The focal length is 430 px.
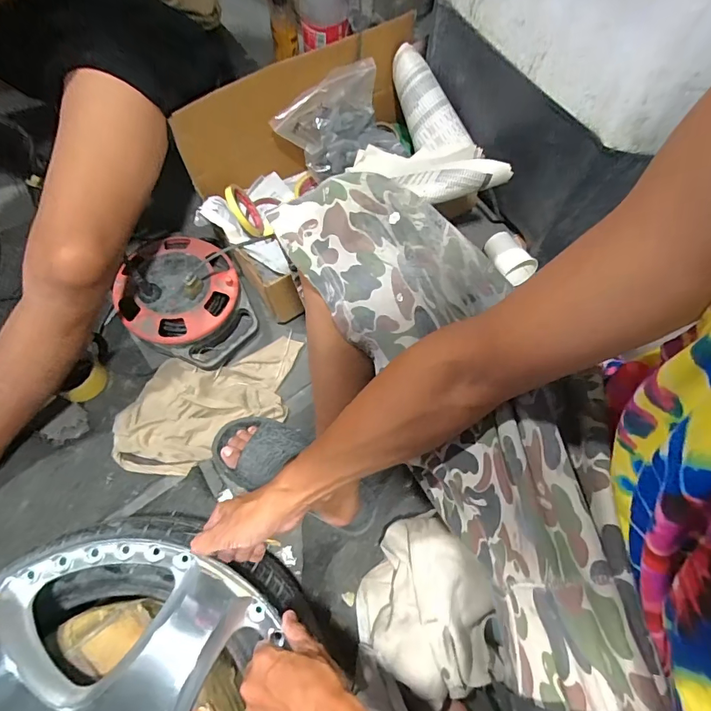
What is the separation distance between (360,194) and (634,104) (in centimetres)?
37.9

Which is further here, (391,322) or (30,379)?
(30,379)

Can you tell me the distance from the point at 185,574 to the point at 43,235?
1.438 ft

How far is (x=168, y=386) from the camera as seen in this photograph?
720 mm

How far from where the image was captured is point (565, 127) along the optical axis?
0.585m

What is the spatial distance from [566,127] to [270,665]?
2.371ft

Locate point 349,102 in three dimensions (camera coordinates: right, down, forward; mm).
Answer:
(-10, -445, 747)

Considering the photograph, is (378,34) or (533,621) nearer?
(533,621)

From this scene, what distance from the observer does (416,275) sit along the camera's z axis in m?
0.378

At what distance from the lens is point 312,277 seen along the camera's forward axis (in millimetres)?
404

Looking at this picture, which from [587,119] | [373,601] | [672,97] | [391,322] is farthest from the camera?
[373,601]

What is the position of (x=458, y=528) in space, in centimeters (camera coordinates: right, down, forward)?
(9.9, 16.6, 40.9)

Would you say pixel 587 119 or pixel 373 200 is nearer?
pixel 373 200

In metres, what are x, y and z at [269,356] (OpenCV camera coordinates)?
(-0.156, 0.001, 0.766)

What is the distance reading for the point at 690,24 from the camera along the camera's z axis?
0.410 metres

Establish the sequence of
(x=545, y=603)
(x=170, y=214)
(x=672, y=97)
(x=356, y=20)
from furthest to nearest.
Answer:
(x=170, y=214), (x=356, y=20), (x=672, y=97), (x=545, y=603)

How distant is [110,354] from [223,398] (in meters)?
0.250

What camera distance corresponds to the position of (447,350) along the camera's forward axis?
33.1 cm

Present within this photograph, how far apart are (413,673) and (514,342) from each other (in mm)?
503

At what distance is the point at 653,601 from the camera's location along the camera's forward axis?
25.5cm

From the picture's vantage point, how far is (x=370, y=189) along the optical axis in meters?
0.368

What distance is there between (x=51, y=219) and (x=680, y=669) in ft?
2.284

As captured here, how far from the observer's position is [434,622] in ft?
1.796
